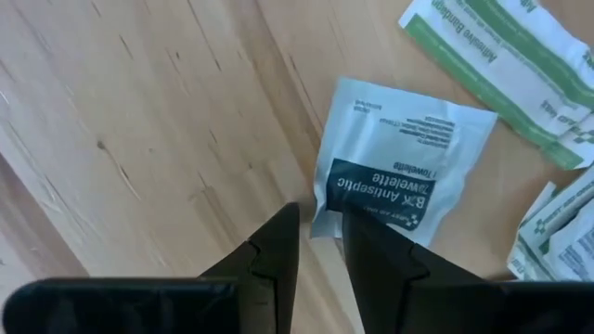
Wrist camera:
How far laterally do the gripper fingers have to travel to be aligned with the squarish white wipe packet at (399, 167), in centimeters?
2.5 centimeters right

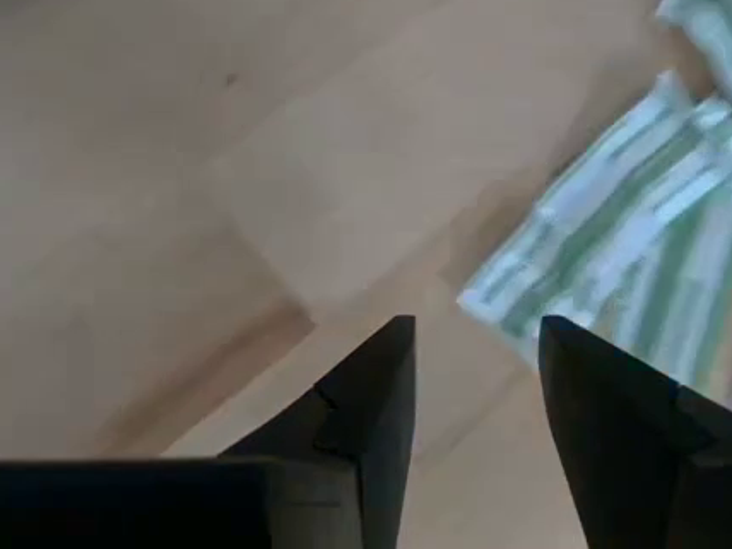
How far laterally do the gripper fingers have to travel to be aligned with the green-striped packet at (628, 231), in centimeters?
4.2 centimeters right

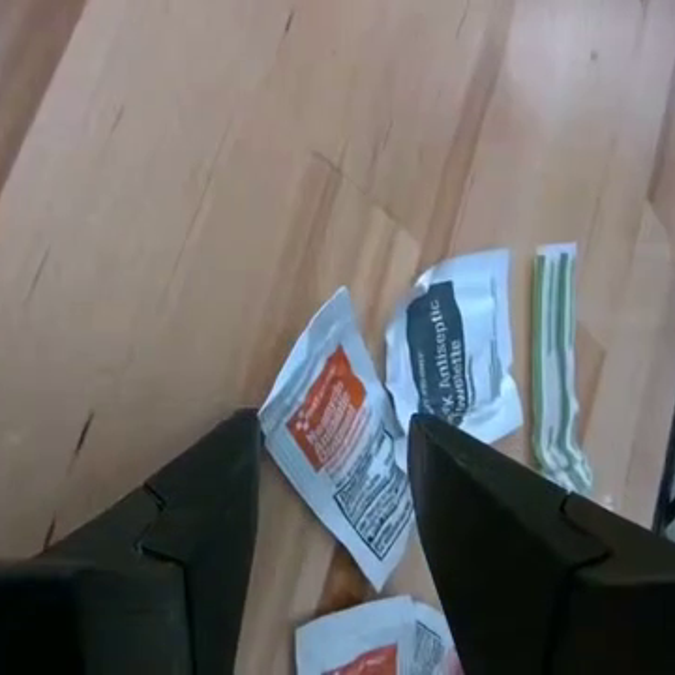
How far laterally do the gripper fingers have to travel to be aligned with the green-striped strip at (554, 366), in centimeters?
7.7 centimeters right

